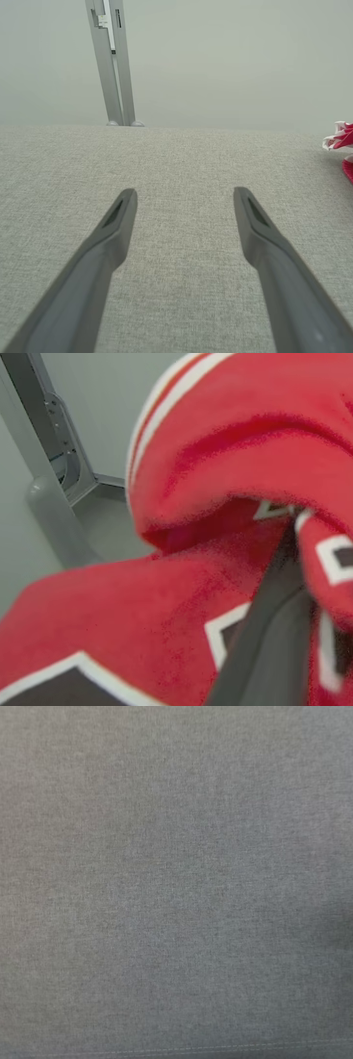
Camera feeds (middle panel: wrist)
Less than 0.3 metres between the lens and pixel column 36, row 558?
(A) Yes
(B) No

(B) No

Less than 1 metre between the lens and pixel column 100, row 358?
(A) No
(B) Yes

(B) Yes

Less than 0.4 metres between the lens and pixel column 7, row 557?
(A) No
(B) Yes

(A) No

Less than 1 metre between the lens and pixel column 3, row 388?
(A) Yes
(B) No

(A) Yes

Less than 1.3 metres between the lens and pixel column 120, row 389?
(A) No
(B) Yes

(B) Yes

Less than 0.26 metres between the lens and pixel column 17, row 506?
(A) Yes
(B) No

(B) No

